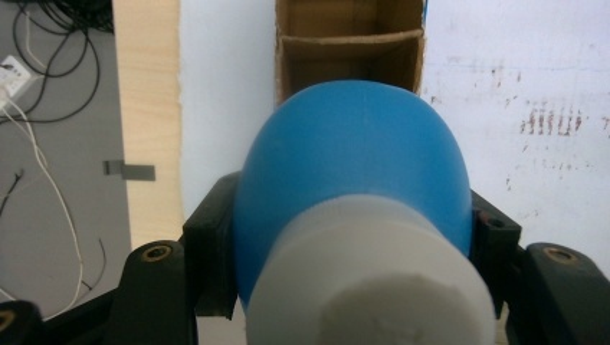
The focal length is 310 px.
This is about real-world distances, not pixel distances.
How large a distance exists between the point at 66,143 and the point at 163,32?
101.0 centimetres

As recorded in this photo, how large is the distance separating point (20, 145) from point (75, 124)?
22.3 cm

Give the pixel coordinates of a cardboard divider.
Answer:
(348,39)

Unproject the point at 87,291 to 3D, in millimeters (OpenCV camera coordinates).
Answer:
(-878, 475, 1245)

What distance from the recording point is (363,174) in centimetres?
7.0

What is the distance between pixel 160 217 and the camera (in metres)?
0.441

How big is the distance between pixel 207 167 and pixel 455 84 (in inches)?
12.93

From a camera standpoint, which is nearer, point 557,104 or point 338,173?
point 338,173

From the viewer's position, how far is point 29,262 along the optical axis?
1.223 metres

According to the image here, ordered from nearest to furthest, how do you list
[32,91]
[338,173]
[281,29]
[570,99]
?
[338,173] < [281,29] < [570,99] < [32,91]

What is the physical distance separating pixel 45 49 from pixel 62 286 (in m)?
0.903

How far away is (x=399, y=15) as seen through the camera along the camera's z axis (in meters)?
0.267

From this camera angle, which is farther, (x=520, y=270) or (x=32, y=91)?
(x=32, y=91)

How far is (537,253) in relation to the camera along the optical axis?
0.224 ft

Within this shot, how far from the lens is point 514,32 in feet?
1.194

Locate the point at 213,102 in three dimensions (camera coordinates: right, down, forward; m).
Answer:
(-0.116, -0.089, 0.395)

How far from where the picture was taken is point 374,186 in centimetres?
6.9

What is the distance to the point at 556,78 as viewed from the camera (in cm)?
37.3

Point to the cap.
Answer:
[370, 276]
